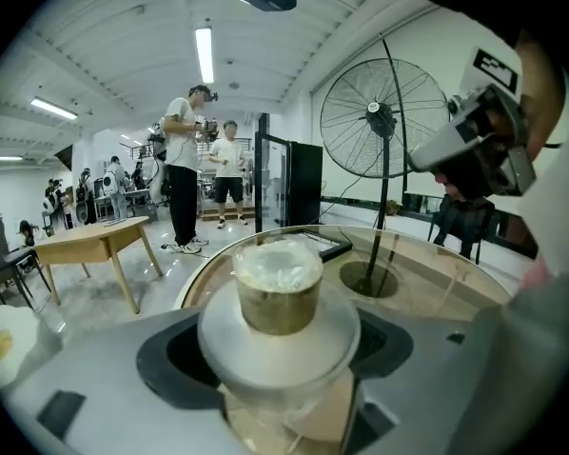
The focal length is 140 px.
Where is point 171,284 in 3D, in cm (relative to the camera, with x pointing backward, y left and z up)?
(-81.5, 79.5, -40.2)

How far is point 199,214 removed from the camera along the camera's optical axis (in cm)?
310.2

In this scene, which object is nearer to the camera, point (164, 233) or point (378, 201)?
point (378, 201)

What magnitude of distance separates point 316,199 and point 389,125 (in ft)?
3.370

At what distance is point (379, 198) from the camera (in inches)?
59.21

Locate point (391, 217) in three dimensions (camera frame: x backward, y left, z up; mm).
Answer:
(-1265, -1086, 102)

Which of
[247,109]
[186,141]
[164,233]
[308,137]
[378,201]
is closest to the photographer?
[186,141]

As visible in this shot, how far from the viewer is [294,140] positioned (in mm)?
2772

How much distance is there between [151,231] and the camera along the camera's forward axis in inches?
80.37

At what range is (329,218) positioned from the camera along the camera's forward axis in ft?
6.852

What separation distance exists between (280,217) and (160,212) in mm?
3577

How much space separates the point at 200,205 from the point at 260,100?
3067mm

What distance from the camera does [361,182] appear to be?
170.5 cm

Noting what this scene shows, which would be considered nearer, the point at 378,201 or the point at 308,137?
the point at 378,201

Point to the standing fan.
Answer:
[384, 108]

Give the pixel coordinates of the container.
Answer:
(278, 288)

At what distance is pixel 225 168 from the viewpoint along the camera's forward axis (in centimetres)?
209.9

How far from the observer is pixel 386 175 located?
66.2cm

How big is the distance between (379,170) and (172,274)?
159.5 centimetres
